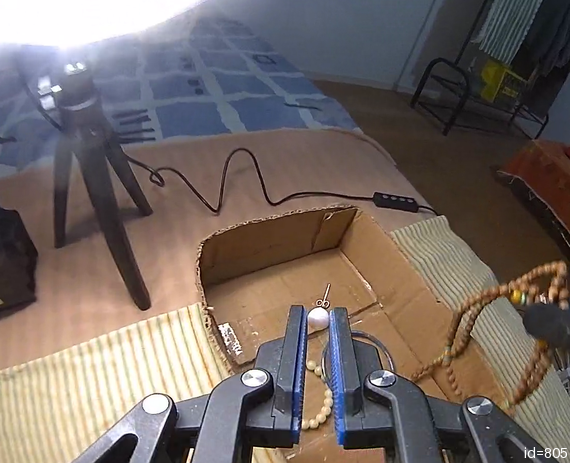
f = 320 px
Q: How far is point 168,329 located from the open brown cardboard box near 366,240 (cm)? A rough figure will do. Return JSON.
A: {"value_cm": 20}
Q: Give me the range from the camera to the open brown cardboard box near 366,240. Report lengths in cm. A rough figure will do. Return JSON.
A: {"value_cm": 30}
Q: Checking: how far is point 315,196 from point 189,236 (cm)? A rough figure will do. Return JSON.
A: {"value_cm": 17}
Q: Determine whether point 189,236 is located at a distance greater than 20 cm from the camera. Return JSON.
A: {"value": true}
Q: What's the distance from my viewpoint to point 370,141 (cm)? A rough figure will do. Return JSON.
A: {"value_cm": 55}
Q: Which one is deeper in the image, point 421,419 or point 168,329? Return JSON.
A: {"value": "point 168,329"}
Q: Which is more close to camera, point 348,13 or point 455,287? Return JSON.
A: {"value": "point 455,287"}
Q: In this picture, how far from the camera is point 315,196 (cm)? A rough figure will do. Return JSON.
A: {"value_cm": 41}
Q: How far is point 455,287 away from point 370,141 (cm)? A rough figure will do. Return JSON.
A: {"value_cm": 32}
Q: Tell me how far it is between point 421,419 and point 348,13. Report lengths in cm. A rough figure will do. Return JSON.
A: {"value_cm": 181}
